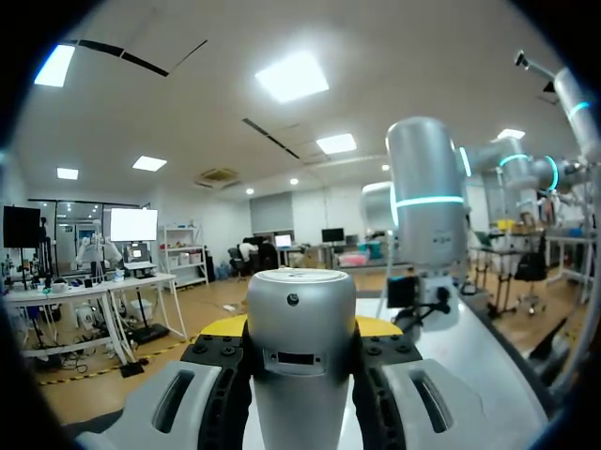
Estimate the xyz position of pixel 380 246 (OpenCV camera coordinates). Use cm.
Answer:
(80.5, 15.0, 201.5)

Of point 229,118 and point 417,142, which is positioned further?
point 229,118

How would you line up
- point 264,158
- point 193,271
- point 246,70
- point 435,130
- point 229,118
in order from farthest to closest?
point 193,271, point 264,158, point 229,118, point 246,70, point 435,130

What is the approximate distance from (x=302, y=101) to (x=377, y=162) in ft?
8.235

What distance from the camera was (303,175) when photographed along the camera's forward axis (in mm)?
4587

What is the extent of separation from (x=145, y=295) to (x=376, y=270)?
427.8cm

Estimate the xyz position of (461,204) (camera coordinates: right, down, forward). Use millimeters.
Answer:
(192, -34, 188)

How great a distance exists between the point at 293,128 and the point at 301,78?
3.884 feet

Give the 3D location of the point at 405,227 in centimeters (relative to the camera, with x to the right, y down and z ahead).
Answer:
(12.1, -0.6, 22.0)

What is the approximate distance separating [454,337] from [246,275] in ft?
18.337

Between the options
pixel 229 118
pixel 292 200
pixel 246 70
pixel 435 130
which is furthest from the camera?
pixel 292 200

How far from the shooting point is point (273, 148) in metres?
3.245

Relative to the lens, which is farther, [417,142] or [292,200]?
[292,200]

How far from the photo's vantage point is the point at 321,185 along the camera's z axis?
17.109 ft

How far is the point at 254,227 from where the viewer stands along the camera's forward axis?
579.7 centimetres

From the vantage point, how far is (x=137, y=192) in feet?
12.727

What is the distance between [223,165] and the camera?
3620mm

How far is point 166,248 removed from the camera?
3.599m

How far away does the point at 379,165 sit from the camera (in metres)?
4.121

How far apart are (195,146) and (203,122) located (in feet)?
2.329

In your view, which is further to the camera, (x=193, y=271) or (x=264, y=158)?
(x=193, y=271)

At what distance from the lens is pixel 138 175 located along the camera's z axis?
3.036 metres

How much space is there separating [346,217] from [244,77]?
406.3 centimetres
